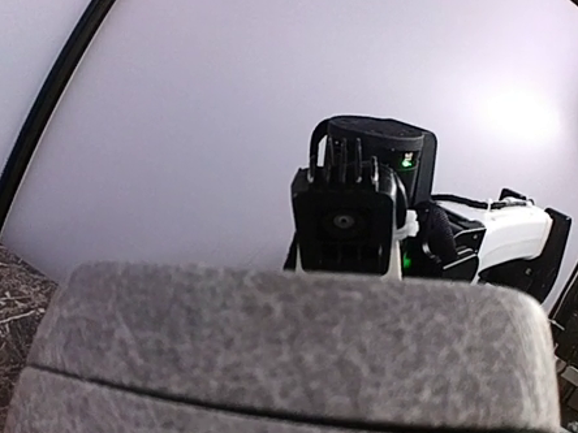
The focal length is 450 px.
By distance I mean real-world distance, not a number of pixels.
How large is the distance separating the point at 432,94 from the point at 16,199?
2.545ft

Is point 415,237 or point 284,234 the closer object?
point 415,237

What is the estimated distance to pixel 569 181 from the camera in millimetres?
715

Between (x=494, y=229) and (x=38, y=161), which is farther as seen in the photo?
(x=38, y=161)

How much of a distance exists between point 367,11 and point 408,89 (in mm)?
153

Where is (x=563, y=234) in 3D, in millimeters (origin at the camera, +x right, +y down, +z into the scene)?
(302, 14, 429)

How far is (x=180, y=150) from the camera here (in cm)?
73.1

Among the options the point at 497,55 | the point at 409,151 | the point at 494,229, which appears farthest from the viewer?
the point at 497,55

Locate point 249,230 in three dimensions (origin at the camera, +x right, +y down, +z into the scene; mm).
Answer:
(-65, 23, 734)

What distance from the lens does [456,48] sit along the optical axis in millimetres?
705

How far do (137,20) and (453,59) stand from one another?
1.827 feet

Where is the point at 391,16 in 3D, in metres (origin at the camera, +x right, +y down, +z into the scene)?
(0.173, -0.347, 0.705)

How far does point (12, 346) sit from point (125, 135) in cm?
41.1

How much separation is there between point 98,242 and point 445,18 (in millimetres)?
725

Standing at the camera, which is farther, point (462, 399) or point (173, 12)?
point (173, 12)

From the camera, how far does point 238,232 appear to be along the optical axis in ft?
2.411

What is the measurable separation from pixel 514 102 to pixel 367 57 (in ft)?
0.897

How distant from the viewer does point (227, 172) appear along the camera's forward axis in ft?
2.396

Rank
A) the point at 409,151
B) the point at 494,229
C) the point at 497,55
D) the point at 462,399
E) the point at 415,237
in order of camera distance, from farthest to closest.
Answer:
the point at 497,55, the point at 494,229, the point at 415,237, the point at 409,151, the point at 462,399

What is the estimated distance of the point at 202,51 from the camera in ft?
2.363

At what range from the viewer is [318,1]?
2.321ft

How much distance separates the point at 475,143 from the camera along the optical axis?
0.715m

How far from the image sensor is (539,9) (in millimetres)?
696
